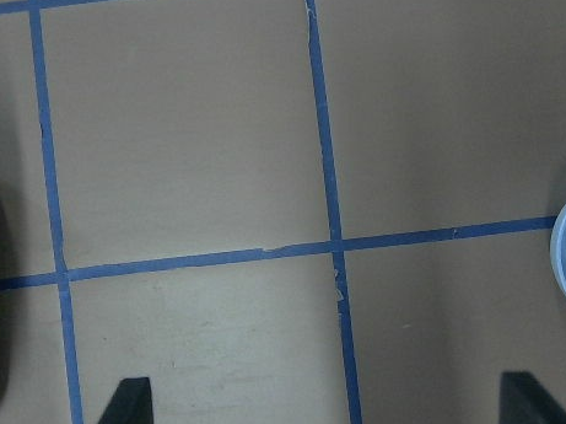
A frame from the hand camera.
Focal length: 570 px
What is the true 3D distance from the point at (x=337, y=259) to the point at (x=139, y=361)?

19.4 centimeters

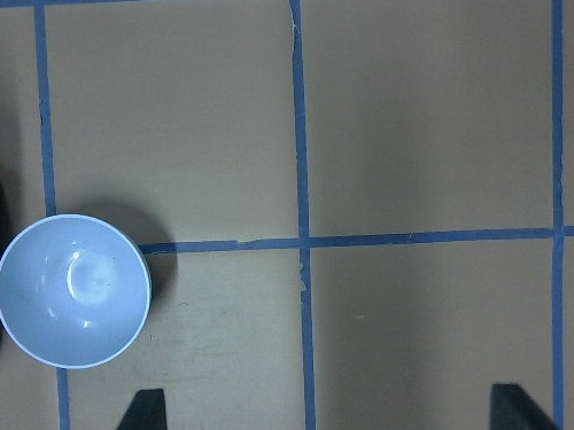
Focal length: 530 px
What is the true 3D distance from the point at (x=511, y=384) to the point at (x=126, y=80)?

45.4 centimeters

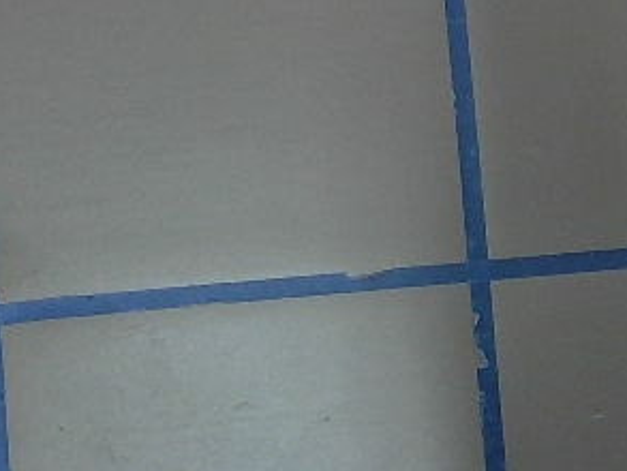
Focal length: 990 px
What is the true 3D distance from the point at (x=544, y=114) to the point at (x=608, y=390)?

13.7 centimeters

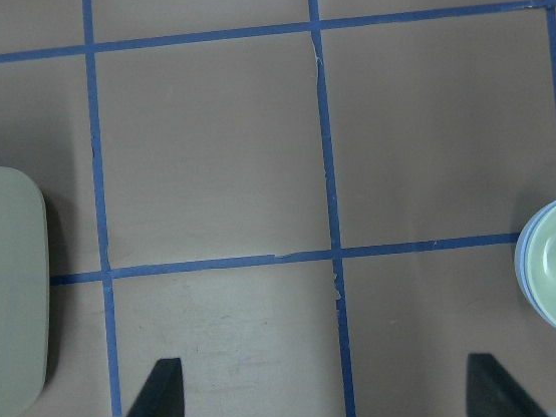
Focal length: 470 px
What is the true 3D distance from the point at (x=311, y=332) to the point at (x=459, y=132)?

25.8 centimeters

